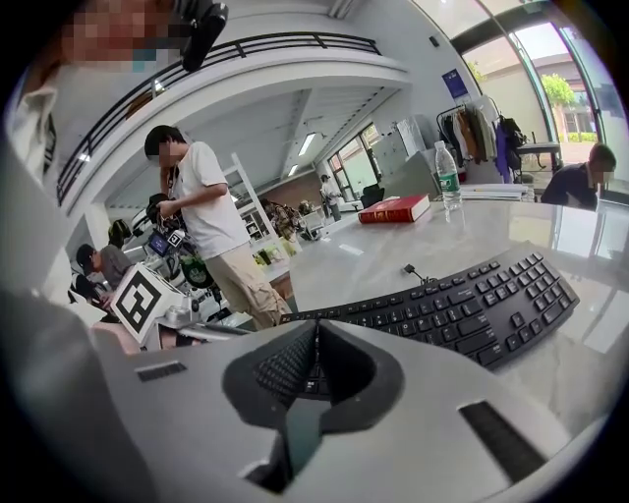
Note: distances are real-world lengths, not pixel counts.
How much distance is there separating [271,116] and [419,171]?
112.38 inches

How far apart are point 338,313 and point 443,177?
535 millimetres

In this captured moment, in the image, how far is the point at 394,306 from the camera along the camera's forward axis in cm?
17.8

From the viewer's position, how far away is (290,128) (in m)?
2.808

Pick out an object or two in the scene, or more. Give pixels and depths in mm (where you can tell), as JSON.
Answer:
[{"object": "red book", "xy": [394, 209], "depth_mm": 501}, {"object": "keyboard", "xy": [461, 309]}, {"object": "water bottle", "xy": [447, 178]}]

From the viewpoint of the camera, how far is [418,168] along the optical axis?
2.178m

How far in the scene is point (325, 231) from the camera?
32.89 inches

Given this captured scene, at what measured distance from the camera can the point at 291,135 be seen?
118.82 inches

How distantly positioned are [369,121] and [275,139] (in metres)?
2.476

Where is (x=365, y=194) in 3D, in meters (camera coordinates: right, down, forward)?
(0.923, -1.051, 2.682)

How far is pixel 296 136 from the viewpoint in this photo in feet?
10.090

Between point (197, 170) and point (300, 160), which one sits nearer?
point (197, 170)

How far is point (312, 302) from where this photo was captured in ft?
1.068

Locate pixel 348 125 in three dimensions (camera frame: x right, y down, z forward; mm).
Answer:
(910, -3569, 3525)

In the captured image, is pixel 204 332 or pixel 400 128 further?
pixel 400 128

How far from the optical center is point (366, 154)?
3.931 metres

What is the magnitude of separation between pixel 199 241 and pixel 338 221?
2.736 ft

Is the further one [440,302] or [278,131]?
[278,131]
